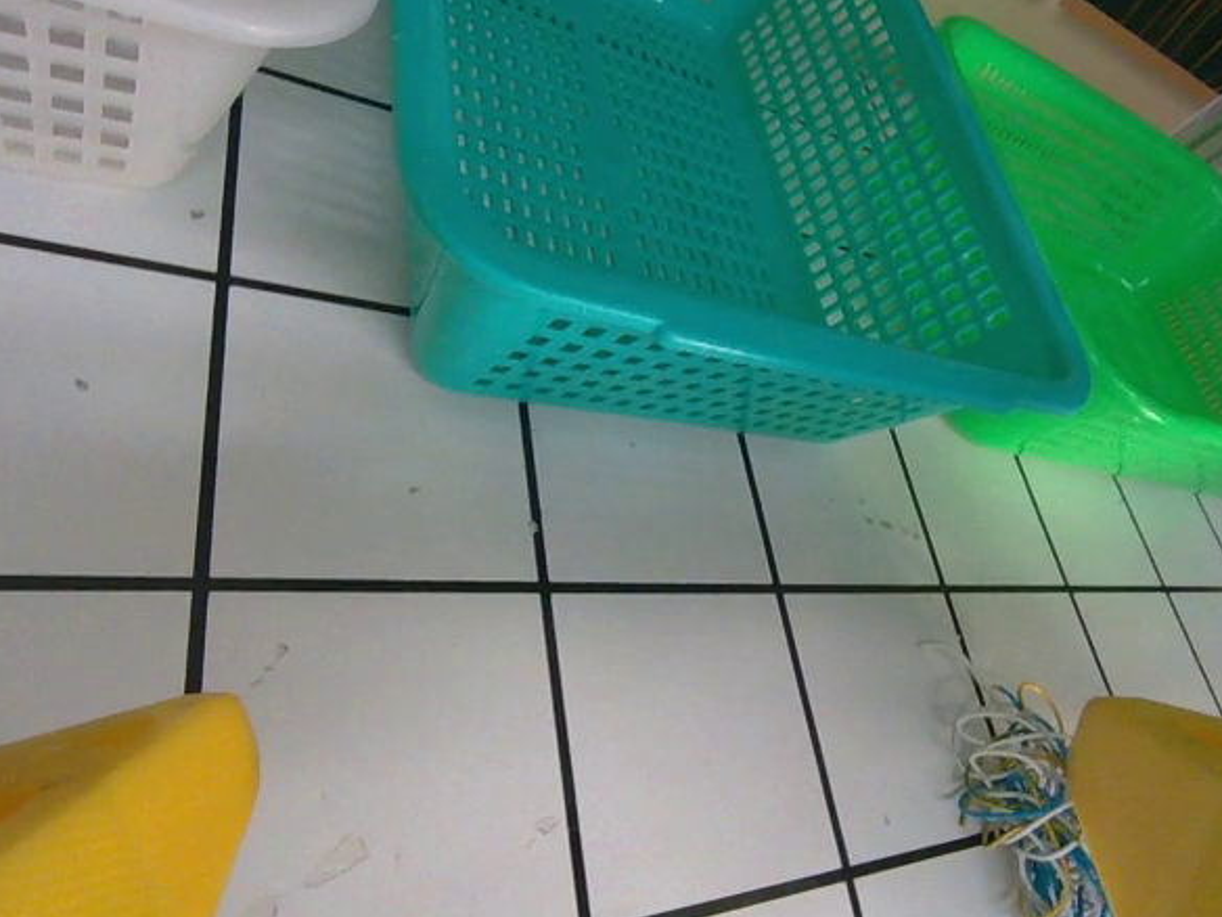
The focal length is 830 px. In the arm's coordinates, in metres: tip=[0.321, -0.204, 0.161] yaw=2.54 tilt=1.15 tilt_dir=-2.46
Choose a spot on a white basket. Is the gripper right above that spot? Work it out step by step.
White basket: at (124, 34)
Spot straight below the gripper: (323, 873)
Offset right in the image ≈ -0.099 m
Offset up in the image ≈ 0.148 m
Image right, in the arm's axes = (cos(yaw), sin(yaw)) = (cos(2.54), sin(2.54)) = (-0.824, 0.566)
Image up, in the arm's axes = (-sin(yaw), cos(yaw)) = (-0.566, -0.824)
Move = offset right × image right + offset up × image up = -0.099 × (-0.824, 0.566) + 0.148 × (-0.566, -0.824) = (-0.002, -0.178) m
Goal = tip + move = (0.321, -0.204) + (-0.002, -0.178) = (0.319, -0.382) m
Length of the move = √((-0.002)² + (-0.178)²) = 0.178 m
Lined up (within 0.02 m)? 0.178 ≥ 0.02, so no
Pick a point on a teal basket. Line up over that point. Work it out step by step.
Teal basket: at (710, 199)
Spot straight below the gripper: (323, 873)
Offset right in the image ≈ 0.117 m
Offset up in the image ≈ 0.306 m
Image right, in the arm's axes = (cos(yaw), sin(yaw)) = (cos(2.54), sin(2.54)) = (-0.824, 0.566)
Image up, in the arm's axes = (-sin(yaw), cos(yaw)) = (-0.566, -0.824)
Move = offset right × image right + offset up × image up = 0.117 × (-0.824, 0.566) + 0.306 × (-0.566, -0.824) = (-0.270, -0.186) m
Goal = tip + move = (0.321, -0.204) + (-0.270, -0.186) = (0.051, -0.390) m
Length of the move = √((-0.270)² + (-0.186)²) = 0.328 m
Lined up before the move (within 0.02 m)? 0.328 ≥ 0.02, so no
